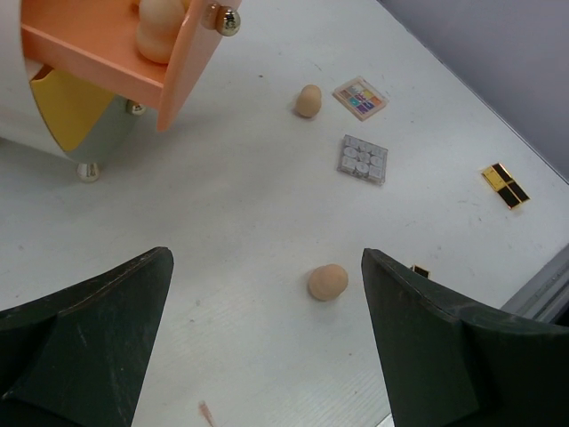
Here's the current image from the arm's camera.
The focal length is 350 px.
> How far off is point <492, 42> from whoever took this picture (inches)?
26.5 in
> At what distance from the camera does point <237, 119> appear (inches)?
20.0 in
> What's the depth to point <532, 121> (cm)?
66.9 cm
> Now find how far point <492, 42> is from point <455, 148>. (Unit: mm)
267 mm
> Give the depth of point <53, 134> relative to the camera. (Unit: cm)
29.2 cm
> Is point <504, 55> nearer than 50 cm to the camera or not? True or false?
False
